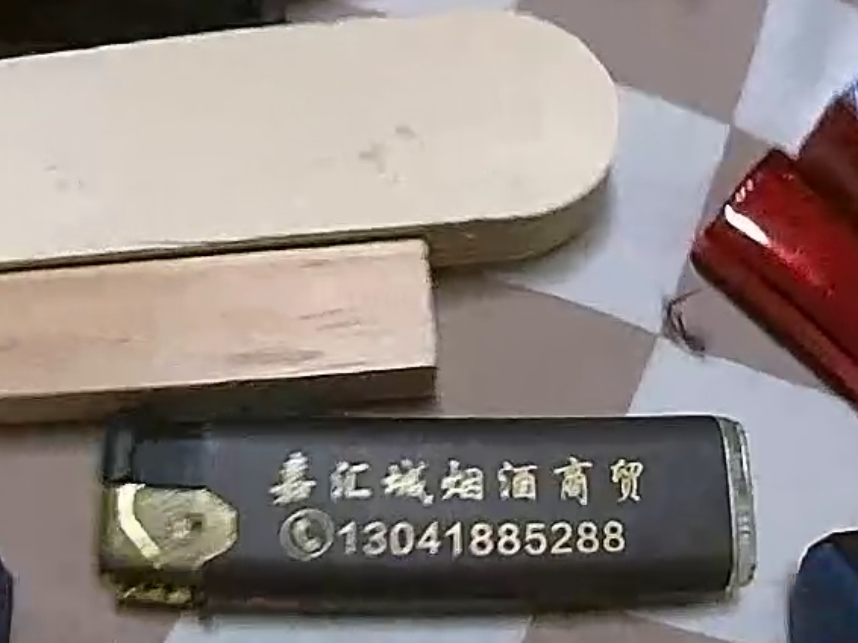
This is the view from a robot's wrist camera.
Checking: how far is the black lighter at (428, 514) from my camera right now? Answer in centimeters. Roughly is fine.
11 centimeters
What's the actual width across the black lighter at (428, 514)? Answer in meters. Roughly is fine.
0.02 meters
